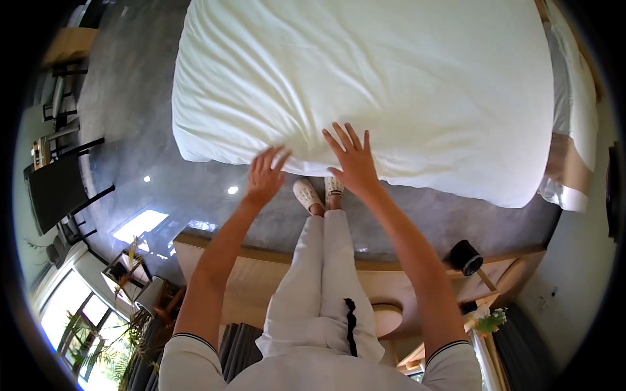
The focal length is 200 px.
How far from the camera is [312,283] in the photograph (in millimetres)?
682

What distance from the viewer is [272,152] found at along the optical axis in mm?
507

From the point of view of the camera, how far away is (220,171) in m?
1.17

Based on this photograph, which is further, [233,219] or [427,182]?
[427,182]

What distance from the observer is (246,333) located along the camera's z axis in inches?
57.92

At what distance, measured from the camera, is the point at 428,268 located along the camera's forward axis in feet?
1.04

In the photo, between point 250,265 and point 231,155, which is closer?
point 231,155

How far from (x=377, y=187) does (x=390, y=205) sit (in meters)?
0.05

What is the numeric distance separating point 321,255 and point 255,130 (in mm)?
592

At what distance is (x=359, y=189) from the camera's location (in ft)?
1.47

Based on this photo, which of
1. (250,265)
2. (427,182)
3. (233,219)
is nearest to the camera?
(233,219)

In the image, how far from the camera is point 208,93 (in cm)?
50.0

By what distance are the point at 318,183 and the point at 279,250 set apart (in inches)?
23.35

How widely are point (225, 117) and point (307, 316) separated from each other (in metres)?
0.67

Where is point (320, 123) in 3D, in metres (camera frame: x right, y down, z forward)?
(0.008, -0.183, 0.515)

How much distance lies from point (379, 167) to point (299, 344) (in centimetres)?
56.7

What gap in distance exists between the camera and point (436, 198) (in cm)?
124.0

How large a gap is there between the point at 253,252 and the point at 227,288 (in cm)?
47.3

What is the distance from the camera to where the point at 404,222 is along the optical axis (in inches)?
15.47

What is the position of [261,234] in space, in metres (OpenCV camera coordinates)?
(-0.383, 0.291, 1.306)

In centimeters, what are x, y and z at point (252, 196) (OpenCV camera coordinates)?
(-16.4, 1.1, 48.3)

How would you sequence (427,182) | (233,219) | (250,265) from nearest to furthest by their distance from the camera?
(233,219)
(427,182)
(250,265)
